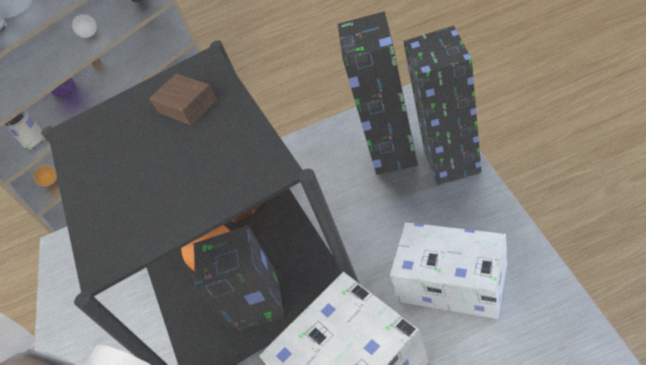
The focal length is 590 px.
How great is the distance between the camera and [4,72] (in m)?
1.75

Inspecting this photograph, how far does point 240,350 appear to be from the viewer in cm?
74.1

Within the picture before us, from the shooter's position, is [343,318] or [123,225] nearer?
[123,225]

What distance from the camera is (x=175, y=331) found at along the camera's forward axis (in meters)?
0.78

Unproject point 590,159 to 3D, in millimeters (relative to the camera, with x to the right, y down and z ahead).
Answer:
(721, -63, 1584)

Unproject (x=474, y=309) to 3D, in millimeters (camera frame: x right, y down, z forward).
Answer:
(177, 148, 684)

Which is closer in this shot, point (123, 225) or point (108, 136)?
point (123, 225)

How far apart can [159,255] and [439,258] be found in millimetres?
317

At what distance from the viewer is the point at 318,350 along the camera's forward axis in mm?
626

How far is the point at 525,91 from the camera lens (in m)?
1.81

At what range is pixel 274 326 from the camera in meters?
0.75

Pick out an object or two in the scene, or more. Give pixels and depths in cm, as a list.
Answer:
- box (237, 280): 67.7 cm
- block (183, 99): 67.5 cm

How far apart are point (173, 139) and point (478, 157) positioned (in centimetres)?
40.7

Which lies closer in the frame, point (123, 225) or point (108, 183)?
point (123, 225)

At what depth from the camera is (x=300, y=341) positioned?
638 millimetres

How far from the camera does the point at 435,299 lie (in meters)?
0.70

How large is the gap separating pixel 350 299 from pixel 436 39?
0.33 metres

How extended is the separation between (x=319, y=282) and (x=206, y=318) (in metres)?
0.16
